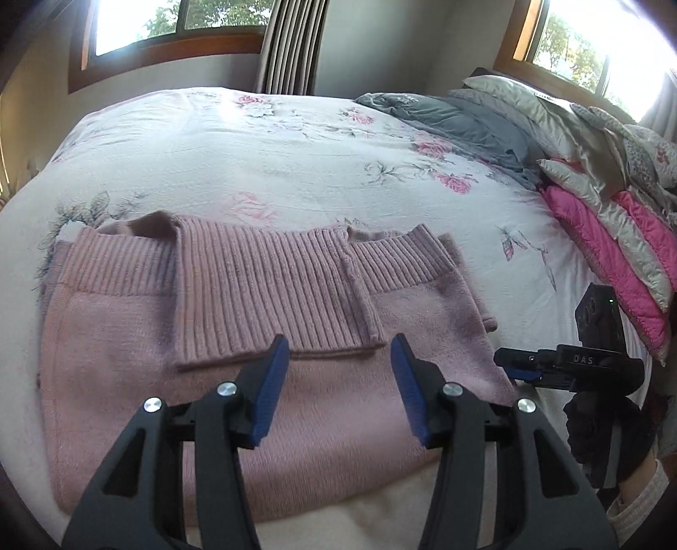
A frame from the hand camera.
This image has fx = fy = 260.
- Need depth of the spot at (279, 418) from the camera. Answer in centimeters.
- 16.4 centimetres
- Estimate depth: the bed at (262, 143). Answer in centimeters.
- 44.9 centimetres
- Does the camera see the spot at (387, 345) from a shorter distance than the spot at (240, 284)? Return a boolean.
- false
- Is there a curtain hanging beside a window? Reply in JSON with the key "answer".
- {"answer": "yes"}
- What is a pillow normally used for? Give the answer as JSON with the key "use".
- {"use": "supporting the head while resting or sleeping"}
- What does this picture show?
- A gripper's dark fingers reach over a folded pink knitted garment on a bed with a floral cover, while a gloved hand holds another black device at the right.
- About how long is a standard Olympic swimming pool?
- A standard Olympic swimming pool is 50 metres long.
